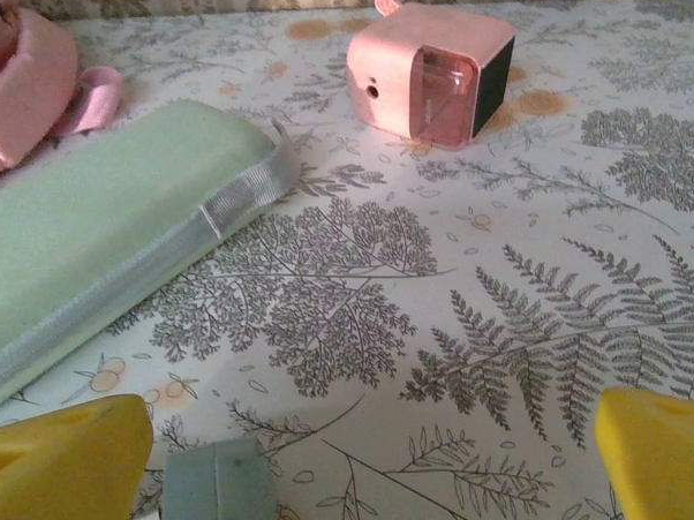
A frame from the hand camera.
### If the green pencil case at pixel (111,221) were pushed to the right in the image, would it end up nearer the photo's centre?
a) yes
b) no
a

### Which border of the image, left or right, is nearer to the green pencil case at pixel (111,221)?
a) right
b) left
b

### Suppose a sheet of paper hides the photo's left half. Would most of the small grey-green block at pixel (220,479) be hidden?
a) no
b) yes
b

